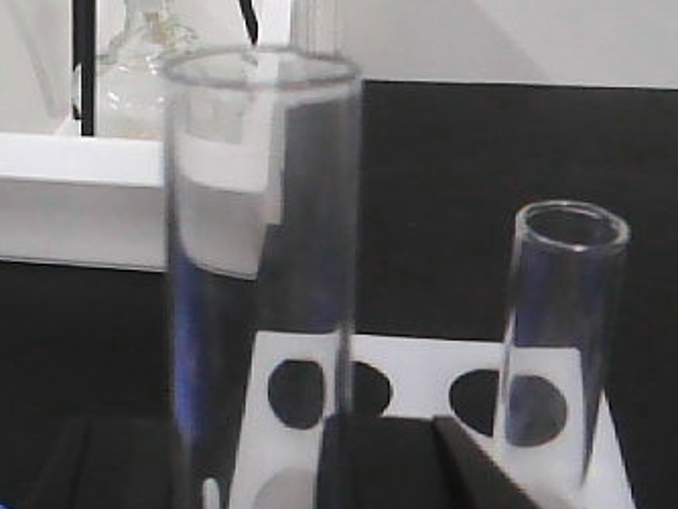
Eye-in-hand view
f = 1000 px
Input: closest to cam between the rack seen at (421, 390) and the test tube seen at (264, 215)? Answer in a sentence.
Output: Comparing the rack seen at (421, 390) with the test tube seen at (264, 215), the nearer to the camera is the test tube.
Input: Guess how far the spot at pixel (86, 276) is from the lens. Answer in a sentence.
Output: The scene depth at the spot at pixel (86, 276) is 39.9 centimeters.
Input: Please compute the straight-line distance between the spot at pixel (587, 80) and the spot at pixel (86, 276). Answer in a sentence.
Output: The spot at pixel (86, 276) lies at a distance from the spot at pixel (587, 80) of about 30.5 centimeters.
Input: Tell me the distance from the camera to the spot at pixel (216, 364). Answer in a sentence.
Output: Measured from the camera, the spot at pixel (216, 364) is 9.9 centimeters away.
